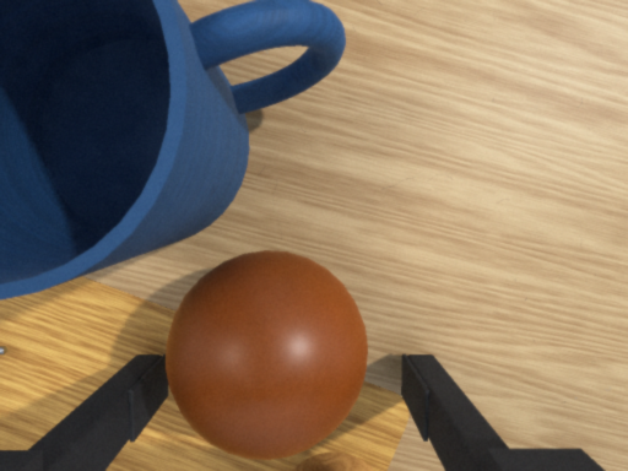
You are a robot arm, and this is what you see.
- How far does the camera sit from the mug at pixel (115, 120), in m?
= 0.161
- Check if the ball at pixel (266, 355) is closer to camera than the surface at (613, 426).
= Yes.
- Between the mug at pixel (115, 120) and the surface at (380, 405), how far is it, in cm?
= 16.0
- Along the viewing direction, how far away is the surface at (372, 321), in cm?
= 17.5
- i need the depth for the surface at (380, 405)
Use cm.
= 17.9
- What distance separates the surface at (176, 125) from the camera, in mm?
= 77
